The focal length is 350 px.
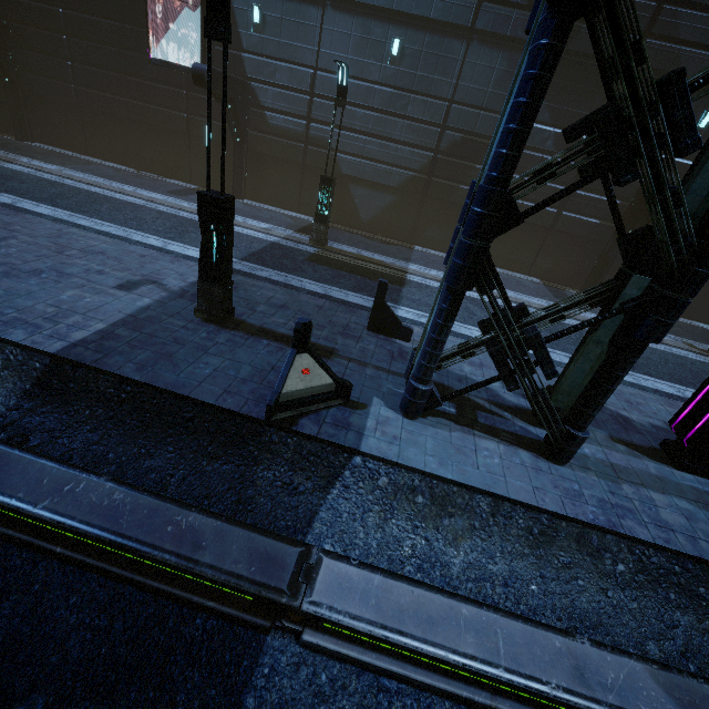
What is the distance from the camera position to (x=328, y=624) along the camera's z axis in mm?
3729

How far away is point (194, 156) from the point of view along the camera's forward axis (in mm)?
18078

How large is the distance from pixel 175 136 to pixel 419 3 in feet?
40.9

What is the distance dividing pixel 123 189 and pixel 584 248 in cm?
2048

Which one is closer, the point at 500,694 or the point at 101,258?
the point at 500,694

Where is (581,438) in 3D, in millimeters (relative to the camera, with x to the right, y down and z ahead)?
(3570, 1318, 5586)

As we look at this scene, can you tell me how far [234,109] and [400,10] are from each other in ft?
25.2

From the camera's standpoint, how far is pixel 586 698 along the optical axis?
3557mm

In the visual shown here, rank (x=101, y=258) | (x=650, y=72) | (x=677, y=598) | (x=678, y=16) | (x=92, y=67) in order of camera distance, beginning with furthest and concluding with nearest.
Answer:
(x=92, y=67) > (x=678, y=16) > (x=101, y=258) > (x=677, y=598) > (x=650, y=72)

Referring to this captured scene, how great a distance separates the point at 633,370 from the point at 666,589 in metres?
6.89

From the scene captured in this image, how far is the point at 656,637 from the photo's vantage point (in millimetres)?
4723

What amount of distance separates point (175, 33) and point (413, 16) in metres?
10.6

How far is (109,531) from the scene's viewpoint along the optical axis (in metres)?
3.92

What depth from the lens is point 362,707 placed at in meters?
3.69

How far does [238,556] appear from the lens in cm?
398

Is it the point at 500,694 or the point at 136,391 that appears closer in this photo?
the point at 500,694

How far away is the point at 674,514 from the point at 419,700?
15.6 ft

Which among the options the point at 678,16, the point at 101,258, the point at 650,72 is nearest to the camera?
the point at 650,72

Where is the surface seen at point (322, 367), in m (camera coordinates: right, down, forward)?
(-0.52, 0.21, 5.89)

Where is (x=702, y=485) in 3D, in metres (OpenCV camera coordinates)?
(6.19, 2.33, 6.30)

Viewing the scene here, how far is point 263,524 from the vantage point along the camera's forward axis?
16.3 feet

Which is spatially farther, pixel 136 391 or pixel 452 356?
pixel 452 356

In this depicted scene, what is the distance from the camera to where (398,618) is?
12.5 feet
